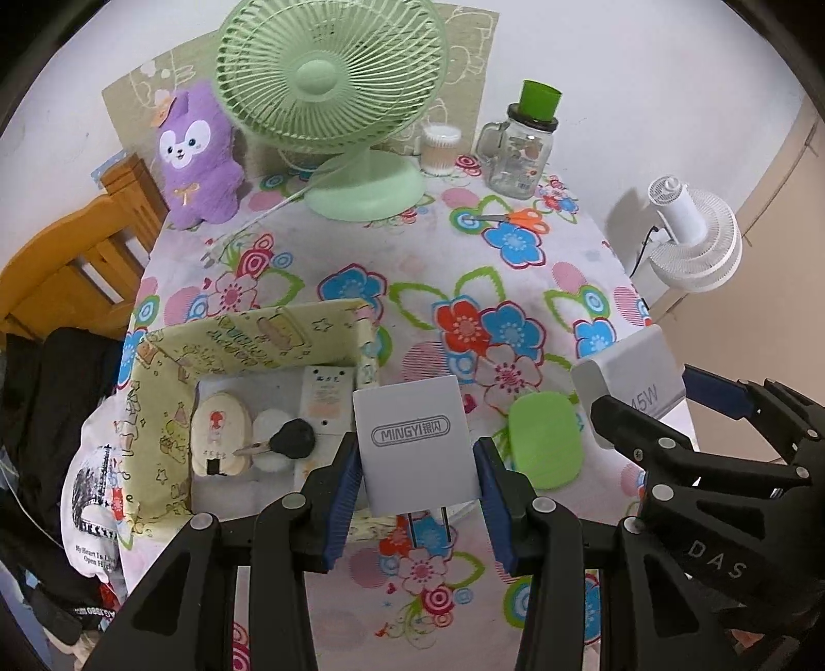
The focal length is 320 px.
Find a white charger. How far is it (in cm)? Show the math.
Position in the image: (413, 444)
Endpoints: (361, 455), (469, 437)
Span in the image = sqrt((469 - 361)^2 + (455 - 437)^2) = 109 px
Real span ≈ 3.7 cm
Distance from the camera = focal length * real span / span in the image = 320 * 3.7 / 109 = 10.9 cm
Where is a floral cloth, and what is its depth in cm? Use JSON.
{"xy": [413, 258], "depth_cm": 35.4}
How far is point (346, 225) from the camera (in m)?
0.374
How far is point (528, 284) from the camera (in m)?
0.352
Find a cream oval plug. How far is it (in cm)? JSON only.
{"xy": [217, 439], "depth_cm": 23.4}
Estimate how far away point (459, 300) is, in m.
0.335
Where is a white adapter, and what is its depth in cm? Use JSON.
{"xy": [328, 400], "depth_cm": 25.0}
